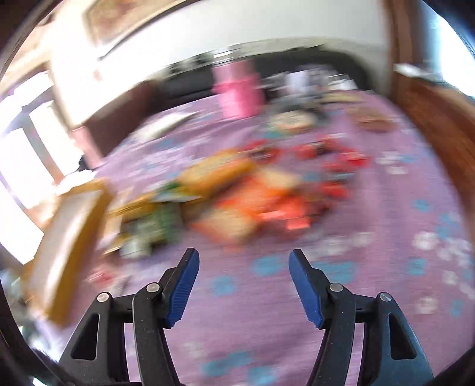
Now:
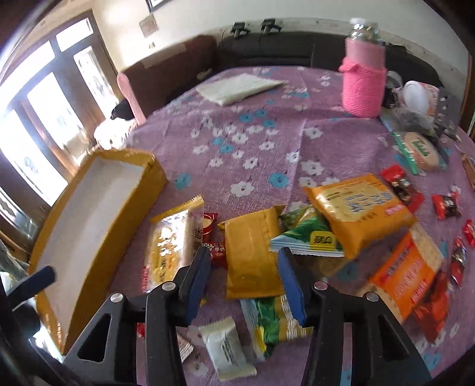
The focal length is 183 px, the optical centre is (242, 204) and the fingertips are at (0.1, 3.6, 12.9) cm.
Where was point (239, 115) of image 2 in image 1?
[163, 143]
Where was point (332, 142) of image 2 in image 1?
[215, 142]
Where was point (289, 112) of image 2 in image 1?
[194, 132]
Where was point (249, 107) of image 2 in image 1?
[170, 135]
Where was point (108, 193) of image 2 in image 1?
[75, 220]
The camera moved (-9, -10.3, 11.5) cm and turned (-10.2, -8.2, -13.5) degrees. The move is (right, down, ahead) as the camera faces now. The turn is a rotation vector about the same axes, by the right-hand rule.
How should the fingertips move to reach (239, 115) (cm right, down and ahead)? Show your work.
In image 1: (163, 143)
Lens distortion: too large to triangulate
Depth ~ 28.0 cm
Right of the camera ~ -0.5 cm
Down from the camera ~ -14.7 cm
Offset = (right, down, depth) - fingertips = (-0.5, -14.7, 28.0) - (0.1, 3.6, 12.9) = (-0.6, -18.3, 15.1) cm
Between the fingers? no
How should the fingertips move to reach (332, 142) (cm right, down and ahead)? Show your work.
In image 1: (215, 142)
Lens distortion: too large to triangulate
Depth ~ 21.7 cm
Right of the camera ~ 12.1 cm
Down from the camera ~ -8.3 cm
Offset = (right, down, depth) - fingertips = (12.1, -8.3, 21.7) - (0.1, 3.6, 12.9) = (12.0, -11.9, 8.8) cm
Between the fingers? no
